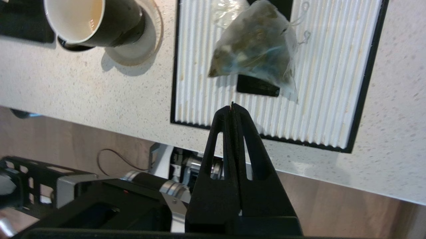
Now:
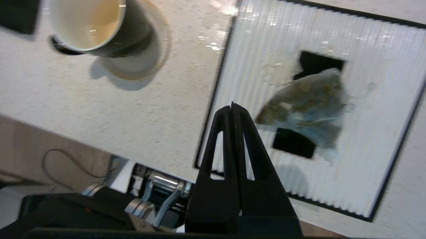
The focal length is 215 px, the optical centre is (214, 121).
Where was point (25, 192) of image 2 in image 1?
[76, 180]
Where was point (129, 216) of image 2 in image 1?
[162, 195]
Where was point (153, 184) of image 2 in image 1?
[191, 170]
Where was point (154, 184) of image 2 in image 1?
[191, 170]
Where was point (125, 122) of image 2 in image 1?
[138, 106]
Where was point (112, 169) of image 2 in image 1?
[154, 161]
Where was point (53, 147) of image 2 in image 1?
[103, 147]
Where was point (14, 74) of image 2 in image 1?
[46, 79]
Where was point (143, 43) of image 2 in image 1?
[139, 27]
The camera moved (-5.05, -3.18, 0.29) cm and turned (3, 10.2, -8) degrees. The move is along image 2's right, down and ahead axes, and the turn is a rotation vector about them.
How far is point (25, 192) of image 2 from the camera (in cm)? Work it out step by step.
Same point in image 1: (76, 180)
Lens distortion: small
With the camera's turn undone = (76, 180) rotated by (-3, -10.2, 8) degrees = (2, 176)
Shift in x = 2 − 25 = -23 px
Pixels from centre = 2 − 214 = -212 px
Depth = (focal length × move right − pixels from centre × move ahead) / shift = (215 × (-5.05) − (-212) × 0.29) / (-23) = (-1085.75 − (-61.48)) / (-23) = -1024.27 / (-23) = 44.5 cm
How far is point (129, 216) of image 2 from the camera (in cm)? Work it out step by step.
Same point in image 1: (162, 195)
Lens distortion: small
With the camera's turn undone = (162, 195) rotated by (-3, -10.2, 8) degrees = (106, 202)
Shift in x = 106 − 129 = -23 px
Pixels from centre = 106 − 214 = -108 px
Depth = (focal length × move right − pixels from centre × move ahead) / shift = (215 × (-5.05) − (-108) × 0.29) / (-23) = (-1085.75 − (-31.32)) / (-23) = -1054.43 / (-23) = 45.8 cm
